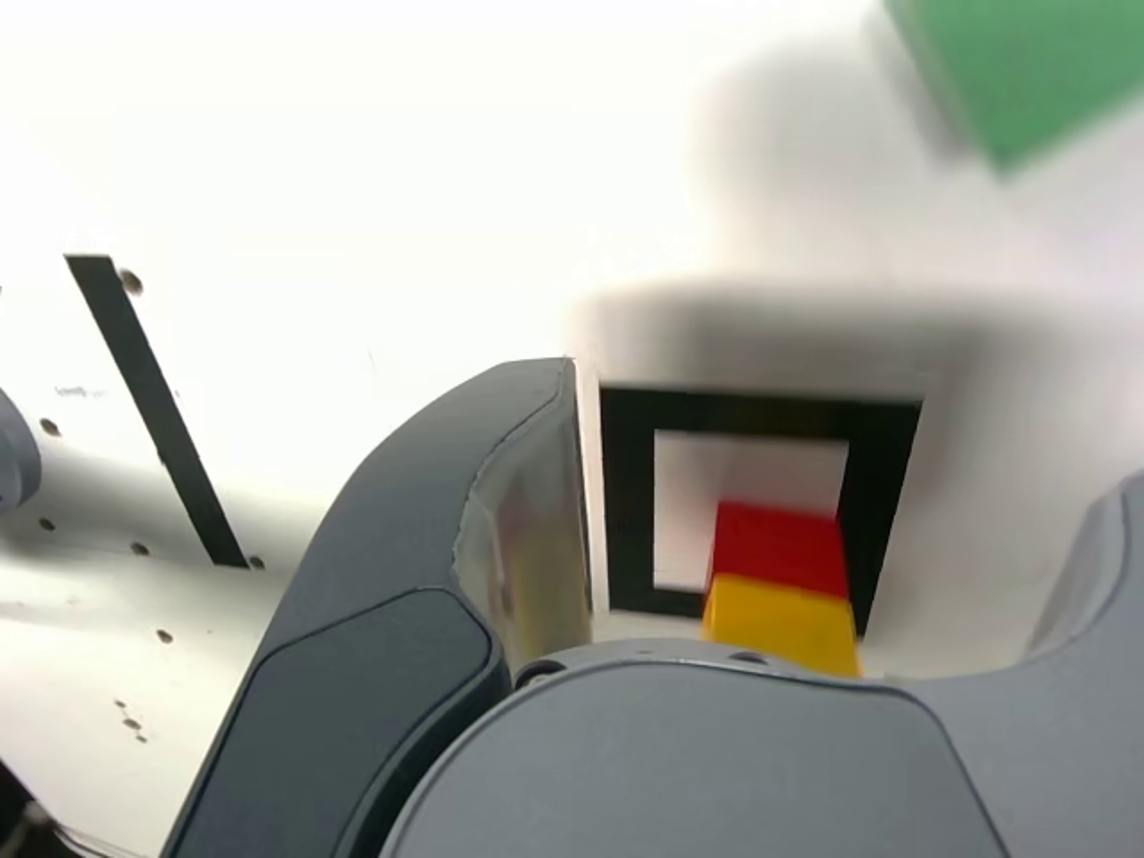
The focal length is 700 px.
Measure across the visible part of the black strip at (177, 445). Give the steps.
True span ≈ 14.7 cm
Endpoints: (86, 256), (235, 566)
Apparent span = sqrt((235 - 86)^2 + (566 - 256)^2) = 344 px
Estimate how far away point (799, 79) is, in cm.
16.7
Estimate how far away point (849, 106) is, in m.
0.168
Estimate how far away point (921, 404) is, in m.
0.206
